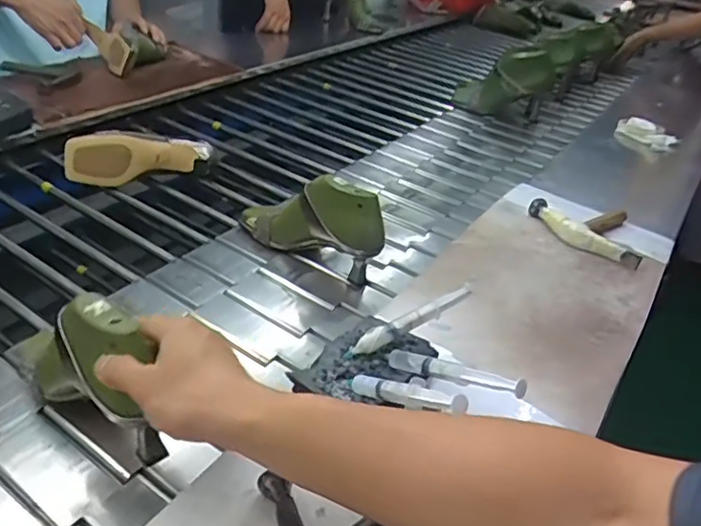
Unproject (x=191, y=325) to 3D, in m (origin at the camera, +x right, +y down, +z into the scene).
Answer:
(-0.119, 0.047, 0.444)

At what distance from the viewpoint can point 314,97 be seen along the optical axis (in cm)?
145.9

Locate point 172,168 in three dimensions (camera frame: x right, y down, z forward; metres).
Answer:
(-0.286, -0.152, 0.951)

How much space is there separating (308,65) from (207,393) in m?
1.38

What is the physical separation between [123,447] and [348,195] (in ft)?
1.28

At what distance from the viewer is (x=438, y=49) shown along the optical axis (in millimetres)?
2153

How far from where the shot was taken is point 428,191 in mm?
1065

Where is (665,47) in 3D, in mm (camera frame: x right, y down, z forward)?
(1089, -747, 2096)

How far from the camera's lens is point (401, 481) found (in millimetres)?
379

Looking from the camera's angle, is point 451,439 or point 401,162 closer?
point 451,439

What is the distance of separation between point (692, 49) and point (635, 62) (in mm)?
299

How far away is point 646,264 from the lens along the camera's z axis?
0.82 metres

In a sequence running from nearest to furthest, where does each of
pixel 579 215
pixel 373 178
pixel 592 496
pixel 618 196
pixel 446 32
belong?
pixel 592 496 → pixel 579 215 → pixel 373 178 → pixel 618 196 → pixel 446 32

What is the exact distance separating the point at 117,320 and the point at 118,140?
1.771 ft

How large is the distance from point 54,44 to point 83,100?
28.3cm

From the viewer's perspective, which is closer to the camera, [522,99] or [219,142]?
[219,142]

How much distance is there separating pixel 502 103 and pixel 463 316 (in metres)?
0.89

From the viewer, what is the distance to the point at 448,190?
1082mm

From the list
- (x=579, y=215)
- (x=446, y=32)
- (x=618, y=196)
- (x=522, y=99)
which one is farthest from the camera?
(x=446, y=32)

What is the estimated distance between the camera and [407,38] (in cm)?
207.8

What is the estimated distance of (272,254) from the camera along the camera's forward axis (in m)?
0.84

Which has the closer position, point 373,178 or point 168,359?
point 168,359

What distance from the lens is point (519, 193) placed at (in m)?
0.99
